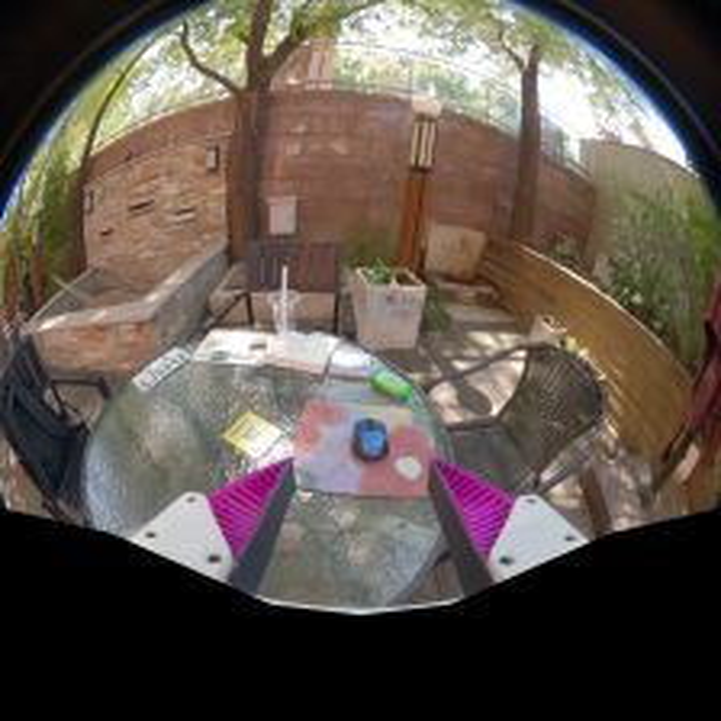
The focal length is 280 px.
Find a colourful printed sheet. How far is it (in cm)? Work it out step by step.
Pixel: (323, 455)
Opposite edges: (298, 443), (433, 456)
Size in the image = √((433 - 298)² + (456 - 443)²) = 136 px
Physical size ≈ 24.4 cm
Distance from the camera = focal length · physical size / size in the image = 280 · 24.4 / 136 = 50.2 cm
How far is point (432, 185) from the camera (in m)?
2.937
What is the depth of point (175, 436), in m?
0.444
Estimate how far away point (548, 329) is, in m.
2.123
